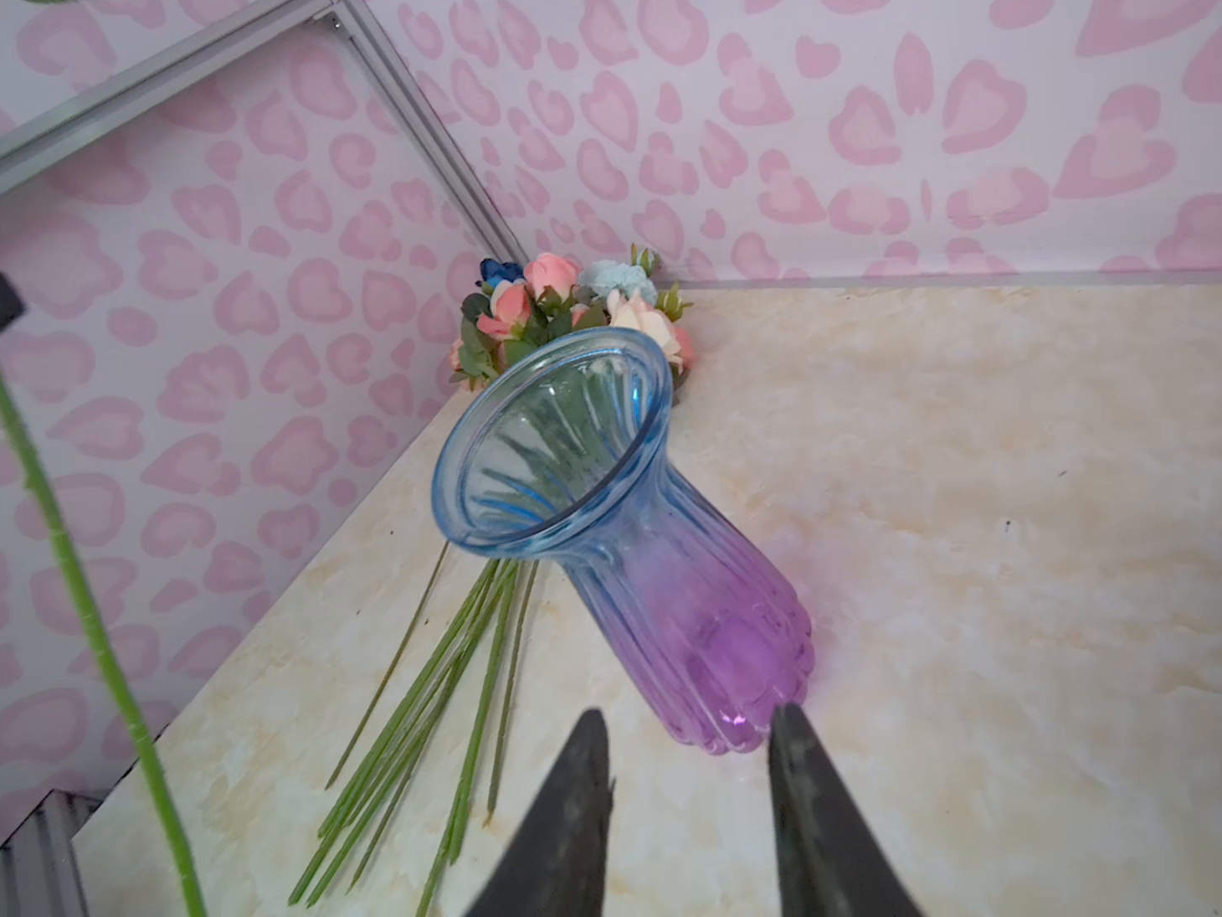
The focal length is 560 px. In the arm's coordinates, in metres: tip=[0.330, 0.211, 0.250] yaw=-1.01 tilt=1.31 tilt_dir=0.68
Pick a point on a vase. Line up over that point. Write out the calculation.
Vase: pixel (560, 482)
Going straight down, the gripper lands: below the image
Offset right in the image ≈ -0.084 m
Offset up in the image ≈ 0.130 m
Image right, in the arm's axes = (cos(yaw), sin(yaw)) = (cos(-1.01), sin(-1.01)) = (0.532, -0.847)
Image up, in the arm's axes = (-sin(yaw), cos(yaw)) = (0.847, 0.532)
Move = offset right * image right + offset up * image up = -0.084 * (0.532, -0.847) + 0.130 * (0.847, 0.532) = (0.065, 0.140) m
Target = tip + move = (0.330, 0.211) + (0.065, 0.140) = (0.395, 0.351) m
Length of the move = sqrt(0.065^2 + 0.140^2) = 0.154 m
Lined up before moving (within 0.02 m)? 0.154 >= 0.02, so no
